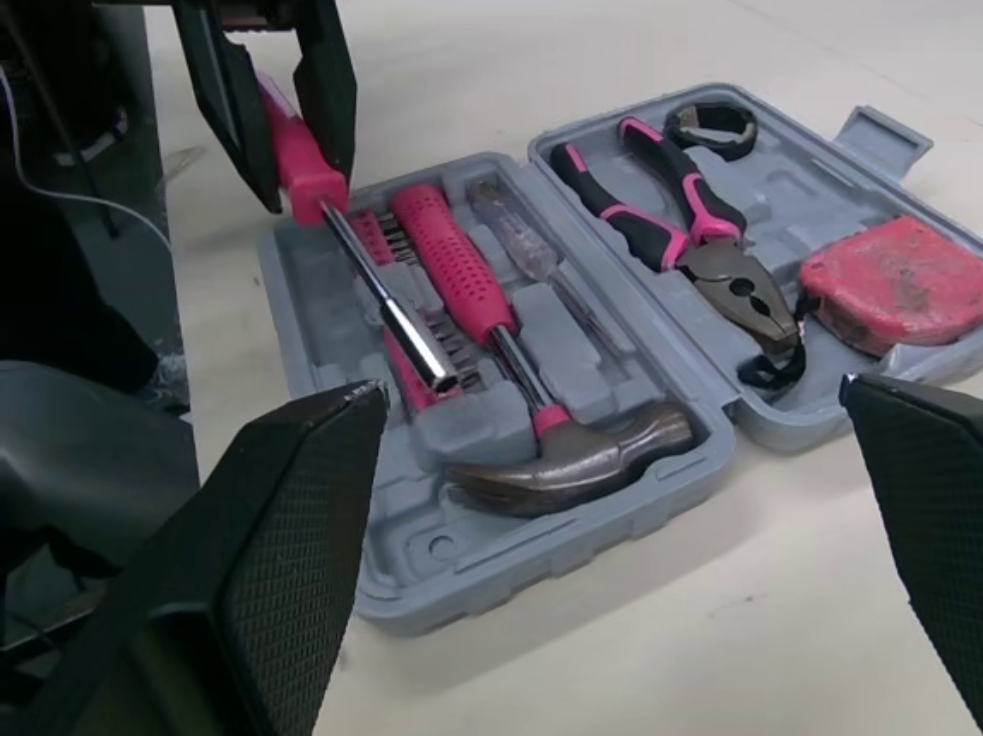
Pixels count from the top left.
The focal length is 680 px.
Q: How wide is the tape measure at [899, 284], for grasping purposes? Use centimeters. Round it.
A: Approx. 6 cm.
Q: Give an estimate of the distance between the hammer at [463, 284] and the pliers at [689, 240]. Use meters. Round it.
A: Approx. 0.09 m.
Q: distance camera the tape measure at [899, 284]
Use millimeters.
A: Approx. 237 mm.
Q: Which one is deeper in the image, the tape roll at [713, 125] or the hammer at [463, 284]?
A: The tape roll.
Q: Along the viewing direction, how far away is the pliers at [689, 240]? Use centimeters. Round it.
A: Approx. 28 cm.
